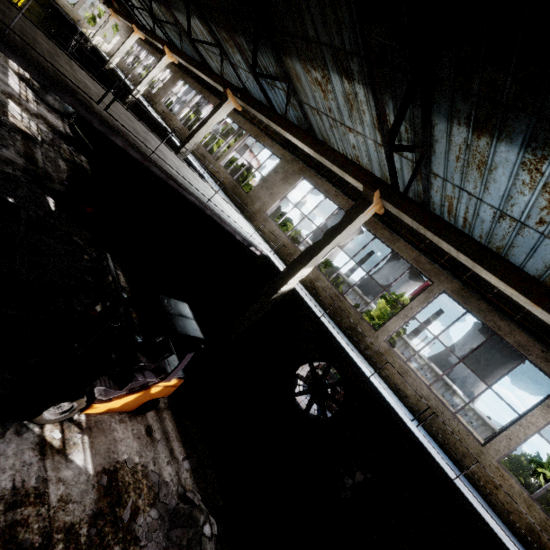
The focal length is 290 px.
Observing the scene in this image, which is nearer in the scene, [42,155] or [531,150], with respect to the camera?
[531,150]

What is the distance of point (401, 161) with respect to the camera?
9.76m

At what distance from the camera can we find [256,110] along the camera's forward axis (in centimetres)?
1272

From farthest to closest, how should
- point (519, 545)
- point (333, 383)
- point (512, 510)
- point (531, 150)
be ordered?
1. point (333, 383)
2. point (512, 510)
3. point (519, 545)
4. point (531, 150)

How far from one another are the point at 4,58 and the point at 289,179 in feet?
61.7

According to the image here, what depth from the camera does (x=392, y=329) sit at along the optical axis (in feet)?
33.0

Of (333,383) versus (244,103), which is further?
(244,103)

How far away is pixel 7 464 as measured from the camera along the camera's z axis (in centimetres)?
403

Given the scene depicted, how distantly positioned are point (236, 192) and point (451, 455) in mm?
14388

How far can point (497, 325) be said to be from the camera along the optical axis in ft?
28.8

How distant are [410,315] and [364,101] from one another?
7.11 m

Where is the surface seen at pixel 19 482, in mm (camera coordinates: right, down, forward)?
(-3559, 2875, 4001)

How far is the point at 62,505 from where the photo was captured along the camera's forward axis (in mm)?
4195

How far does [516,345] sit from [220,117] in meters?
15.2

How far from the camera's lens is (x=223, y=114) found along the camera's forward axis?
1443 cm

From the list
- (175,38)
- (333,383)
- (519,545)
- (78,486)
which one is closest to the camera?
(78,486)

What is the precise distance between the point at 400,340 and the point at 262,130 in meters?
44.4

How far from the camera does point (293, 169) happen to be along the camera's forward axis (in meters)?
14.7

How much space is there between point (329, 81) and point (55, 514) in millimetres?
12421

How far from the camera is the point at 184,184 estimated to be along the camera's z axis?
270 inches

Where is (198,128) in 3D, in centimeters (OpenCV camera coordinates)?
(-388, -746, 1443)

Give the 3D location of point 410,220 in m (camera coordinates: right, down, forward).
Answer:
(3.78, -1.52, 8.10)

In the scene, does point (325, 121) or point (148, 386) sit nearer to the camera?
point (148, 386)
